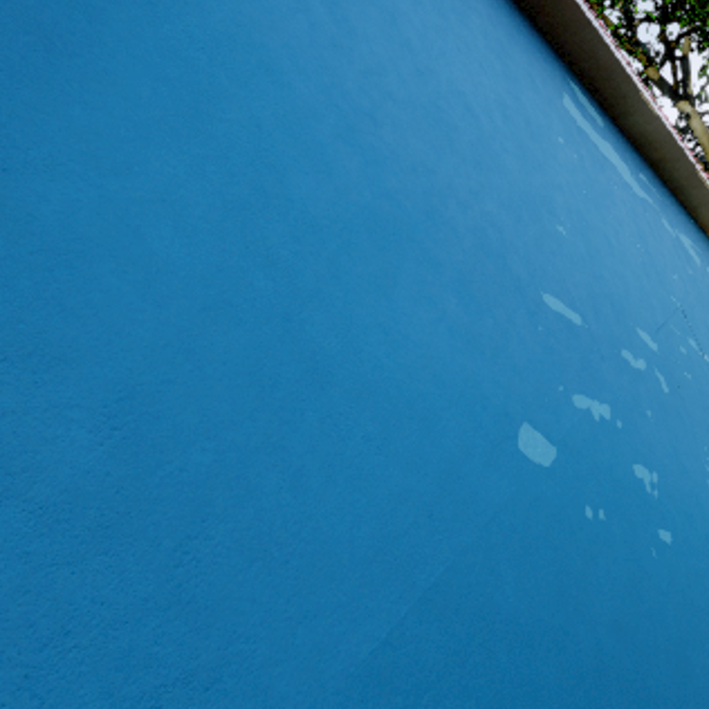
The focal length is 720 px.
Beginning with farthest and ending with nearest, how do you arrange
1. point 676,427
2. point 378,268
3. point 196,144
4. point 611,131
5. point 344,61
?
point 611,131 → point 676,427 → point 344,61 → point 378,268 → point 196,144

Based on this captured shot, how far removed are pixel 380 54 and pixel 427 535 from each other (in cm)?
160

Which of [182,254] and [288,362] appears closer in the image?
[182,254]

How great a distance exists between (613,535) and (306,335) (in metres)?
1.45

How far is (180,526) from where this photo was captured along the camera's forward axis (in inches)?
48.1

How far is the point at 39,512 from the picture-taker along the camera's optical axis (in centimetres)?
107

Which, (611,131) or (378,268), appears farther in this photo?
(611,131)

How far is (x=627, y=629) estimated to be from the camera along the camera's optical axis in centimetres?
226

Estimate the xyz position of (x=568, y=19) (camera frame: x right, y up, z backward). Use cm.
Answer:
(139, 219, -430)

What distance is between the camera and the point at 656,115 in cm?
517

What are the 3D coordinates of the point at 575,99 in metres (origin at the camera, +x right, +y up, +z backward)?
(1.46, 1.69, -4.42)

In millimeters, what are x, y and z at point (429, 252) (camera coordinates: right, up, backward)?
(235, 316, -2151)

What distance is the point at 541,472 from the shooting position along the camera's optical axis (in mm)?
2199

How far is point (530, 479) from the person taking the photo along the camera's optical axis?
2.13m

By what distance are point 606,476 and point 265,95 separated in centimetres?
176

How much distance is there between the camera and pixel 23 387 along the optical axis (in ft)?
3.65

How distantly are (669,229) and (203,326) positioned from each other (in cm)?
486

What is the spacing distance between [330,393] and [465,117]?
1.66 meters

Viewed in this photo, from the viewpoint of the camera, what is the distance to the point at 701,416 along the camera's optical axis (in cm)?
392

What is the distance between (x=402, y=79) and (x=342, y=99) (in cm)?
48

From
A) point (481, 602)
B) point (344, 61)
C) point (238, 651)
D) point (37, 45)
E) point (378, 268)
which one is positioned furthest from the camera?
point (344, 61)

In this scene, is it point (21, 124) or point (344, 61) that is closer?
point (21, 124)

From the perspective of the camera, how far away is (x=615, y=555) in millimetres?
2388
